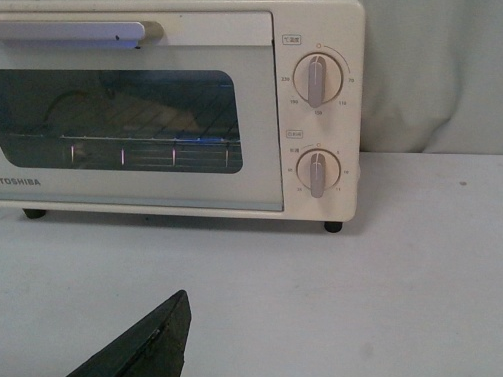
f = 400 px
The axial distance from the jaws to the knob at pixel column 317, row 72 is 8.5 inches.
